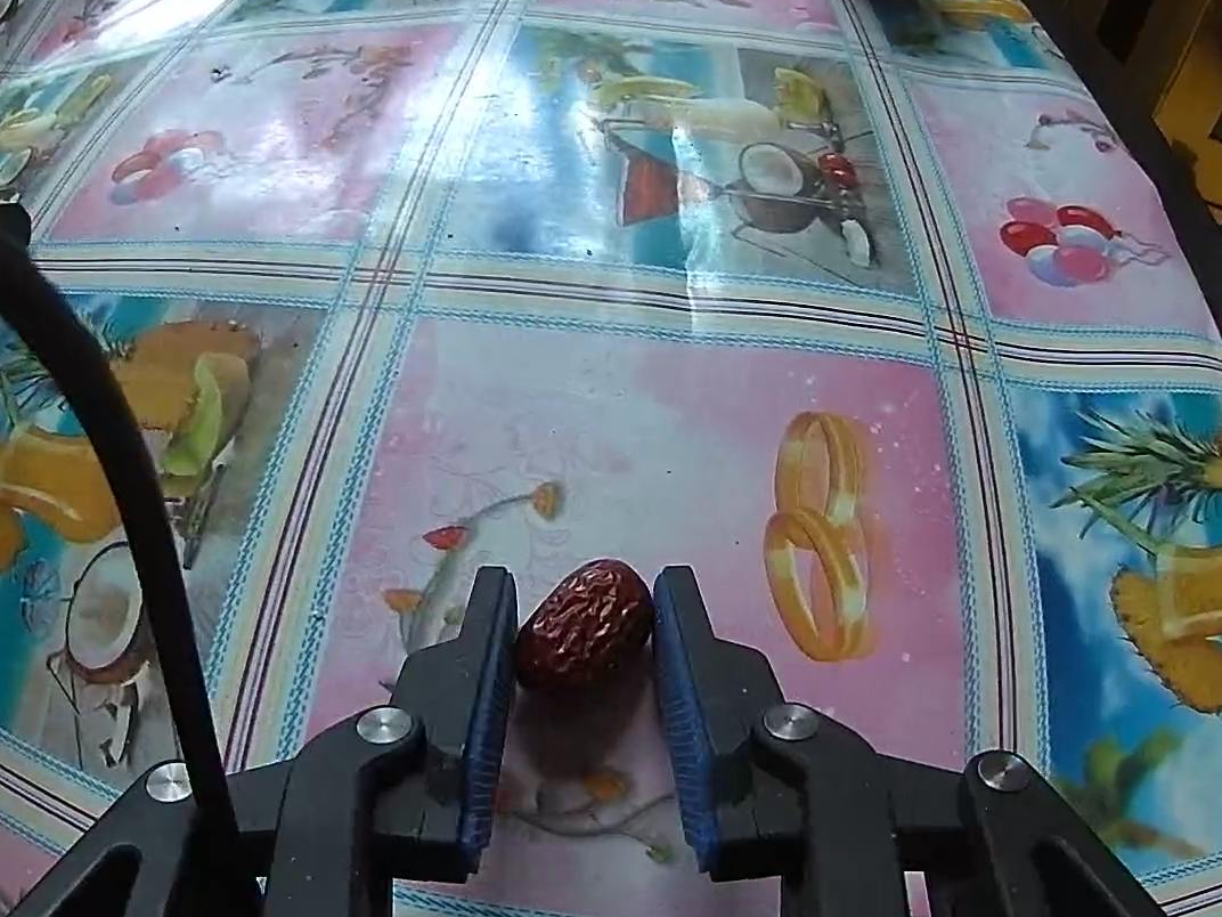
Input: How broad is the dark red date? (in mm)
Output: 18 millimeters
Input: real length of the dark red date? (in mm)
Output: 27 millimeters
